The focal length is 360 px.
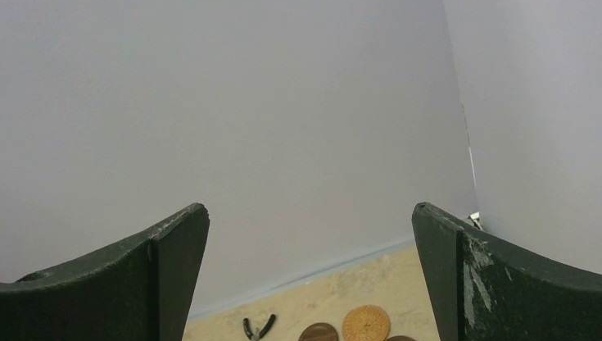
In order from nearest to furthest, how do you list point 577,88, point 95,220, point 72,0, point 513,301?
point 513,301 → point 577,88 → point 72,0 → point 95,220

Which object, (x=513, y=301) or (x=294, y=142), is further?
(x=294, y=142)

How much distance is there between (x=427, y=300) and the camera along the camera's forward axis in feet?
2.35

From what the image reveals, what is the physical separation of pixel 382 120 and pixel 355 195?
0.18m

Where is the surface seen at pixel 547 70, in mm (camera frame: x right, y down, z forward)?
(281, -114, 392)

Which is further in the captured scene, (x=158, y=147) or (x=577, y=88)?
(x=158, y=147)

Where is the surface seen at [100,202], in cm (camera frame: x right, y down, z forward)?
(-42.8, 6.7, 77.1)

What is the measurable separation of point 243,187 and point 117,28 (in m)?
0.37

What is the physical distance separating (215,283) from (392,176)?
51.3 centimetres

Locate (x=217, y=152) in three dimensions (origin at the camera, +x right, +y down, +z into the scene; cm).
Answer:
(-16.8, -3.7, 72.7)

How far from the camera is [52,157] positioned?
716 mm

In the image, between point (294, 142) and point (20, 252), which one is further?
point (20, 252)

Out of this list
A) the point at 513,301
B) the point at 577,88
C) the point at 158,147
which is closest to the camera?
the point at 513,301

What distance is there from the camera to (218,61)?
644 mm

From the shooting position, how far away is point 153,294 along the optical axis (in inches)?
3.95

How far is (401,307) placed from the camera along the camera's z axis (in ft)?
2.38

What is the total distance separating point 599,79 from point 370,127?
0.42 metres

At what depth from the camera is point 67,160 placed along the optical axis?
0.72 metres

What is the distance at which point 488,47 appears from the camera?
508 millimetres

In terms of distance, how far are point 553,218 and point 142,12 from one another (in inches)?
28.37

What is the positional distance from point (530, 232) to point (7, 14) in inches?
37.22

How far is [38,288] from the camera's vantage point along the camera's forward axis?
0.208 feet

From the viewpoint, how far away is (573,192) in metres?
0.42
